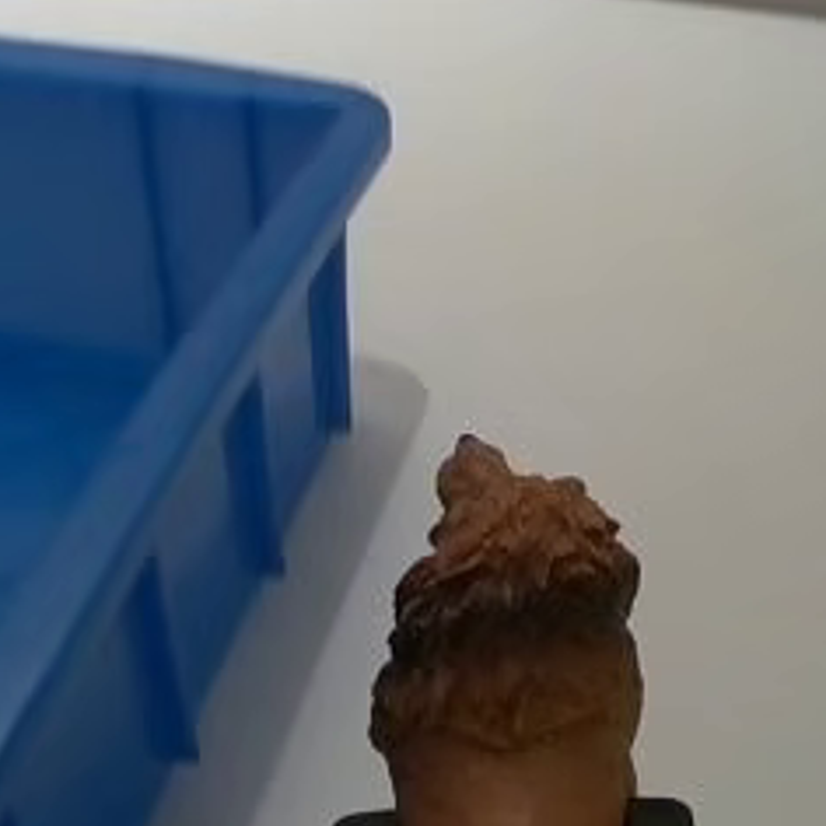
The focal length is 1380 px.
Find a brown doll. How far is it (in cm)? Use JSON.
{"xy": [512, 677], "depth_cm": 16.4}
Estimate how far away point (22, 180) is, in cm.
29.5
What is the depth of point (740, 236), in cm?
36.9
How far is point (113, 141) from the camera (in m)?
0.28
